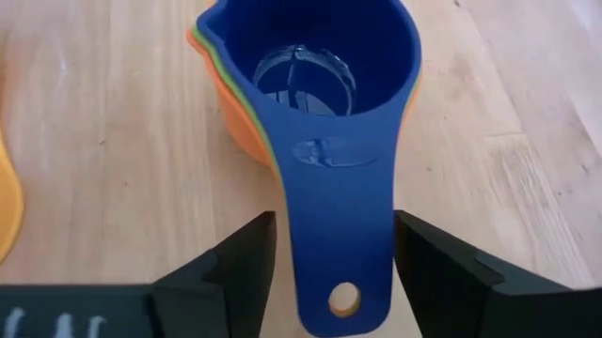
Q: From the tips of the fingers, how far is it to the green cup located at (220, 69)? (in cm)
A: Approx. 6.3 centimeters.
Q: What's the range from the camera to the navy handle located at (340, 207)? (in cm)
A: Approx. 8.7 centimeters.
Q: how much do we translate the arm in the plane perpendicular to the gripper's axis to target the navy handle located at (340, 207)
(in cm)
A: Right 0.0 centimeters / up 1.5 centimeters.
